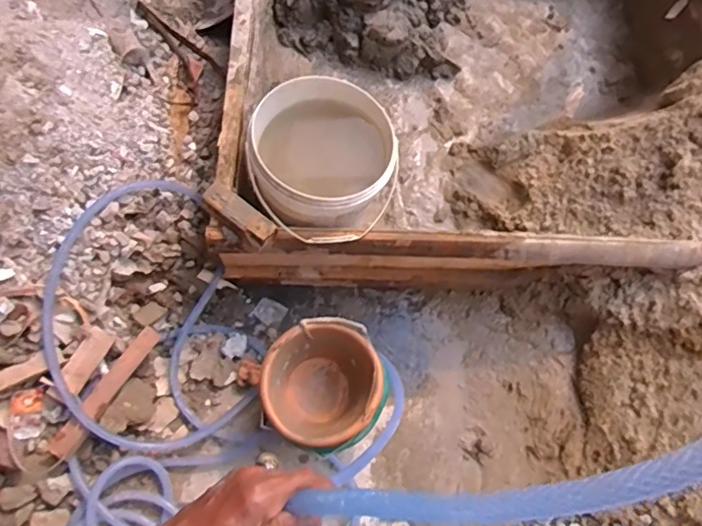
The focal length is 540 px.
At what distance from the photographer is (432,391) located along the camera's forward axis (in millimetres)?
1330

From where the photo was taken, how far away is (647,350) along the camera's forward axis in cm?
121.4

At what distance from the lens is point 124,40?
1325 mm

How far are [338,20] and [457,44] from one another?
1.209 ft

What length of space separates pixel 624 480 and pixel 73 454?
1.164 metres

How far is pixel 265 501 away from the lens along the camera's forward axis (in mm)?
410

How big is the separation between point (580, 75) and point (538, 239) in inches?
29.41

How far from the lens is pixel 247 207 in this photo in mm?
1085

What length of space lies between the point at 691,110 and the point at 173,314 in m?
1.278

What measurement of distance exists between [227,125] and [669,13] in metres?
1.166

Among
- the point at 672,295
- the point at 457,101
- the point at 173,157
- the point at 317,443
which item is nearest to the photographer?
the point at 317,443

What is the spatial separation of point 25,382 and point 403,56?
124.6 centimetres

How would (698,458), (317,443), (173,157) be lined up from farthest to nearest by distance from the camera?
(173,157) > (317,443) > (698,458)

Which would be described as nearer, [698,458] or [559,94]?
[698,458]

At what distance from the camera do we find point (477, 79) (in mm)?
1598

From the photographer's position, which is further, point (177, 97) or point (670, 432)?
point (177, 97)

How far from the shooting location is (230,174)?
1136mm

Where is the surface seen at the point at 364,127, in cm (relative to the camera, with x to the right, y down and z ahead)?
(3.2, -31.4, 126.2)

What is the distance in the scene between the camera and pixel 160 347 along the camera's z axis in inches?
50.80

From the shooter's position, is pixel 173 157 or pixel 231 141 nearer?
pixel 231 141

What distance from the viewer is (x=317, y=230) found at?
1.141 metres

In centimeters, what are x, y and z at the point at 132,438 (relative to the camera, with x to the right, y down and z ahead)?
(-49.0, 39.4, 121.6)

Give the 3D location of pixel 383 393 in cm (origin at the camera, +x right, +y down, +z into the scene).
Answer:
(6.8, 27.0, 112.2)
